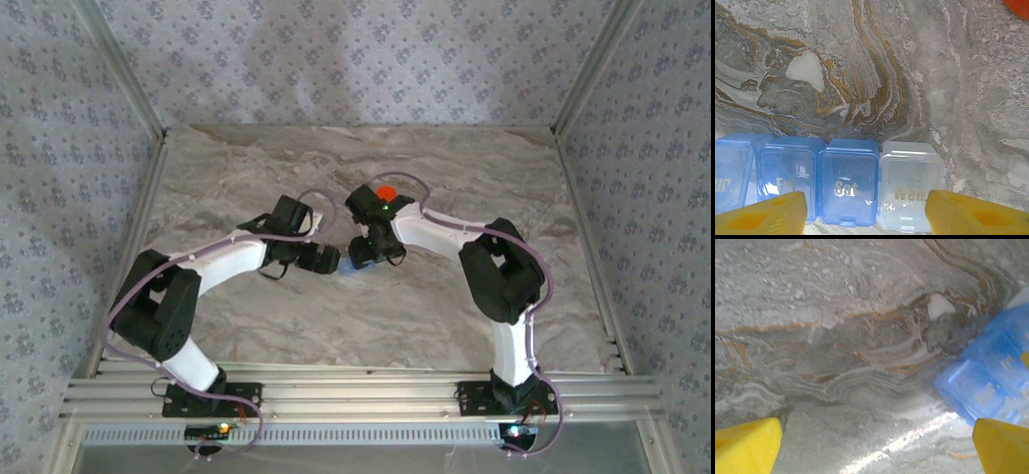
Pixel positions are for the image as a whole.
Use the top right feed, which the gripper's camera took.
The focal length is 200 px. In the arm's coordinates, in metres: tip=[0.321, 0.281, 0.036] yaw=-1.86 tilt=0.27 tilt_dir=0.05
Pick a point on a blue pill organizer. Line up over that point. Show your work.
Blue pill organizer: at (821, 182)
Spot straight below the gripper: (868, 199)
Offset right in the image ~ -0.021 m
Offset up in the image ~ 0.008 m
Image right, in the arm's axes = (cos(yaw), sin(yaw)) = (cos(-1.86), sin(-1.86)) = (-0.285, -0.958)
Image up, in the arm's axes = (-sin(yaw), cos(yaw)) = (0.958, -0.285)
Move = offset right * image right + offset up * image up = -0.021 * (-0.285, -0.958) + 0.008 * (0.958, -0.285) = (0.014, 0.018) m
New position = tip + move = (0.321, 0.281) + (0.014, 0.018) = (0.335, 0.299) m
Distance to move = sqrt(0.014**2 + 0.018**2) = 0.023 m
Lined up before the move (within 0.02 m)? 0.023 >= 0.02, so no
